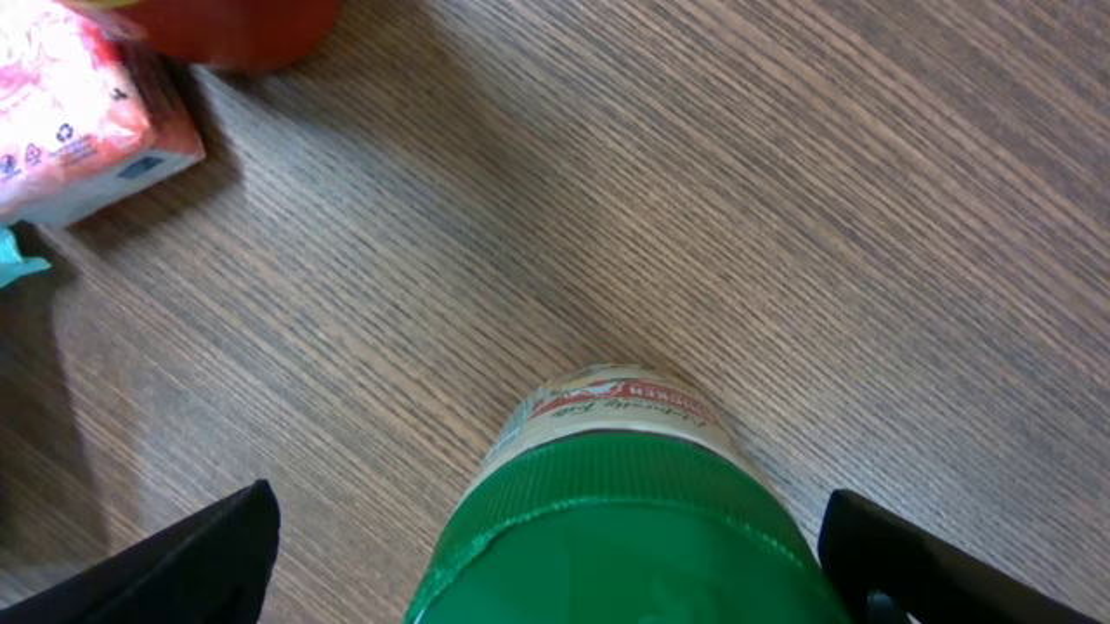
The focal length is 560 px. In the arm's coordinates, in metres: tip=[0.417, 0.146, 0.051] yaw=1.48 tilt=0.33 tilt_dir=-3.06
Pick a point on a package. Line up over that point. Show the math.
Package: at (97, 132)
Going straight down, the gripper lands at: (548, 516)
Offset right in the picture ≈ -0.112 m
Offset up in the picture ≈ 0.072 m
Picture right, in the arm's axes = (cos(yaw), sin(yaw)) = (cos(1.48), sin(1.48)) = (0.091, 0.996)
Picture up, in the arm's axes = (-sin(yaw), cos(yaw)) = (-0.996, 0.091)
Move = offset right · picture right + offset up · picture up = -0.112 · (0.091, 0.996) + 0.072 · (-0.996, 0.091) = (-0.082, -0.105) m
Target = tip + move = (0.417, 0.146) + (-0.082, -0.105) = (0.335, 0.041) m
Length of the move = √((-0.082)² + (-0.105)²) = 0.133 m
Lined up already (within 0.02 m)? 0.133 ≥ 0.02, so no
